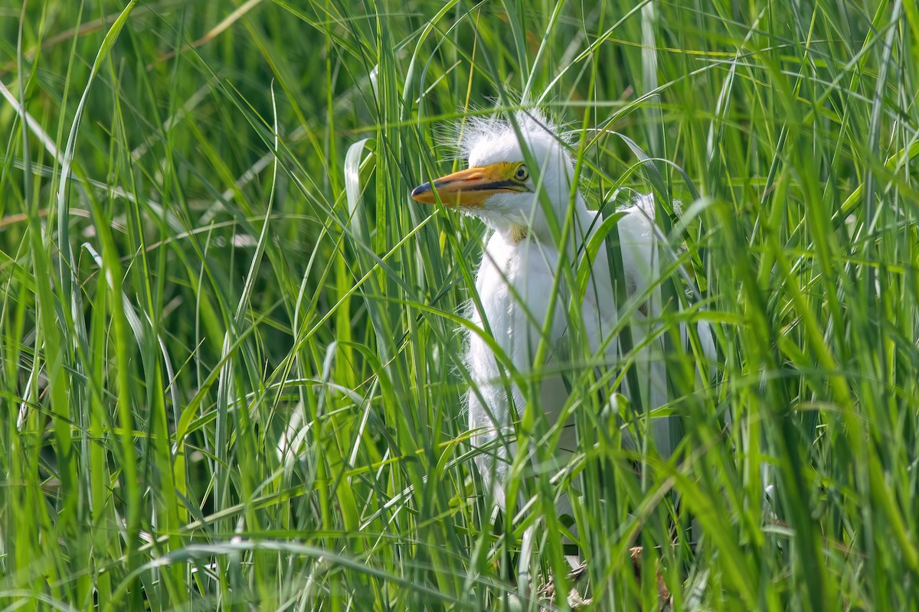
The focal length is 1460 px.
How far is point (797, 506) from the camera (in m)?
0.645
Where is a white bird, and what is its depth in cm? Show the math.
Pixel: (536, 279)
Edge pixels: (519, 111), (566, 450)
Size in the image = sqrt((566 - 519)^2 + (450 - 111)^2) = 342 px
True size: about 23.0 cm
Distance = focal length * true size / size in the image = 1460 * 23.0 / 342 = 98.2 cm
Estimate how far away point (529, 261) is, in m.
1.000
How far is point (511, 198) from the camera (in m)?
0.987
